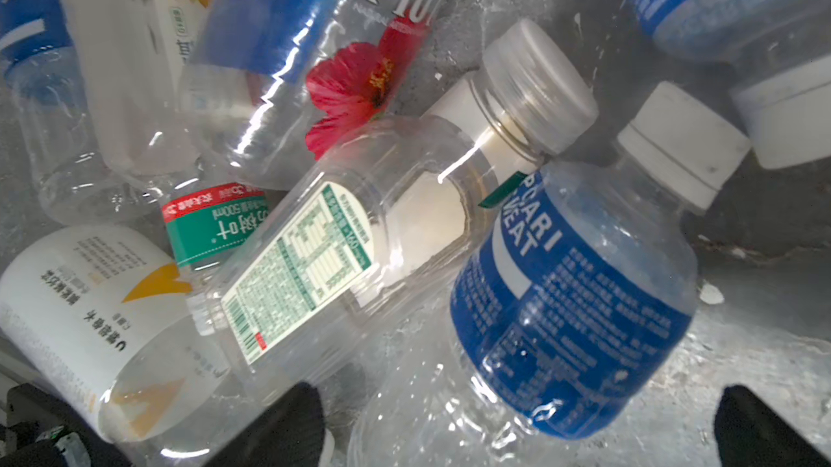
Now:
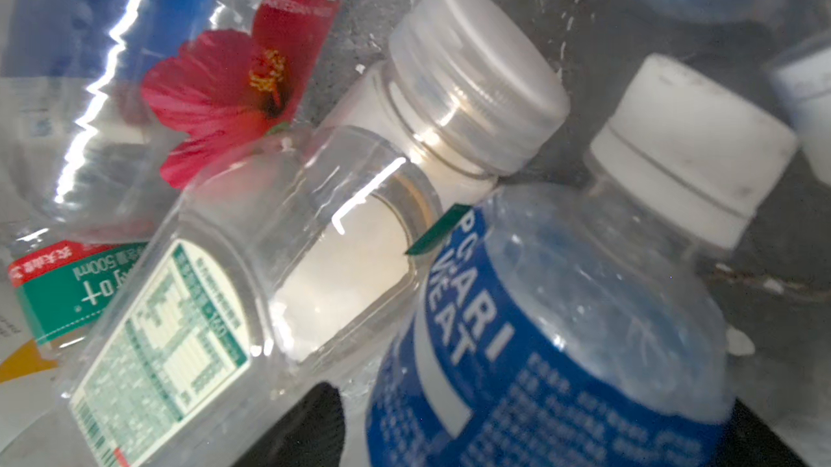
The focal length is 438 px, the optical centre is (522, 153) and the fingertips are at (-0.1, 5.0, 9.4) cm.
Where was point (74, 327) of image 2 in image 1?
[210, 254]
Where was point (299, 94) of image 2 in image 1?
[392, 92]
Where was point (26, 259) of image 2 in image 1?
[180, 200]
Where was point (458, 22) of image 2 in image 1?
[532, 48]
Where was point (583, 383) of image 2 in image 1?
[601, 268]
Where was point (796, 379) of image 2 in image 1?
[752, 322]
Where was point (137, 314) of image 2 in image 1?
[288, 234]
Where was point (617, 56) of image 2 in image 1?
[632, 81]
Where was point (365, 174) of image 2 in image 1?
[458, 148]
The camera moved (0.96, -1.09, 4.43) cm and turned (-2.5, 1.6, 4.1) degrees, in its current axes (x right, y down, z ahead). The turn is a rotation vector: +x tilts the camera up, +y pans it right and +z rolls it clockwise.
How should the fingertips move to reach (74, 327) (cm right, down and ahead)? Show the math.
In image 1: (210, 254)
Lens distortion: small
With the camera's turn undone = (210, 254) rotated by (2.5, -1.6, -4.1) degrees = (202, 259)
Shift in x = 202 - 74 = 128 px
Pixels from centre = 202 - 522 = -320 px
Depth = (focal length · move right - pixels from centre · move ahead) / shift = (438 · 0.96 - (-320) · 4.43) / 128 = (420.48 - (-1417.6)) / 128 = 1838.08 / 128 = 14.4 cm
Right of the camera ≈ -14.7 cm
Down from the camera ≈ 5.4 cm
From the fingertips = (right, down, depth) - fingertips = (-14.7, 5.4, 14.4) - (-0.1, 5.0, 9.4) = (-14.6, 0.4, 5.0) cm
If I closed now, would that point be between the fingertips? no
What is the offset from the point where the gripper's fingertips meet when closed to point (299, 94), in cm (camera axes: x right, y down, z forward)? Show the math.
In image 1: (392, 92)
Lens distortion: small
With the camera's turn undone = (392, 92) rotated by (2.5, -1.6, -4.1) degrees = (373, 82)
Shift in x = 373 - 299 = 74 px
Pixels from centre = 373 - 522 = -149 px
Depth = (focal length · move right - pixels from centre · move ahead) / shift = (438 · 0.96 - (-149) · 4.43) / 74 = (420.48 - (-660.07)) / 74 = 1080.55 / 74 = 14.6 cm
Right of the camera = (x - centre x) · depth / focal length = (299 - 522) · 14.6 / 438 = -7.4 cm
Down from the camera = (y - centre y) · depth / focal length = (94 - 153) · 14.6 / 438 = -2.0 cm
From the fingertips = (right, down, depth) - fingertips = (-7.4, -2.0, 14.6) - (-0.1, 5.0, 9.4) = (-7.3, -7.0, 5.2) cm
If I closed now, would that point be between the fingertips? no
